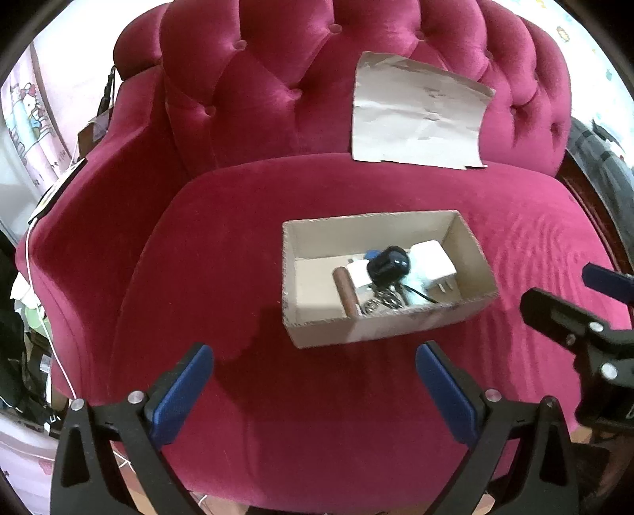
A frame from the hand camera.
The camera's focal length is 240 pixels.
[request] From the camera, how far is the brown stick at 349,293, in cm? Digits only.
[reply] 26.9
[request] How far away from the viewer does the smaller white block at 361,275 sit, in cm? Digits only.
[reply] 26.9
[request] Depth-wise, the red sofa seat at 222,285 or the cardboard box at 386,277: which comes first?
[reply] cardboard box
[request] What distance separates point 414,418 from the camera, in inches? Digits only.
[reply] 7.9
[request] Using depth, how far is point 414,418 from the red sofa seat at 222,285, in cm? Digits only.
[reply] 27.5
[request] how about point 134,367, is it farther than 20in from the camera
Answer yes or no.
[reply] no
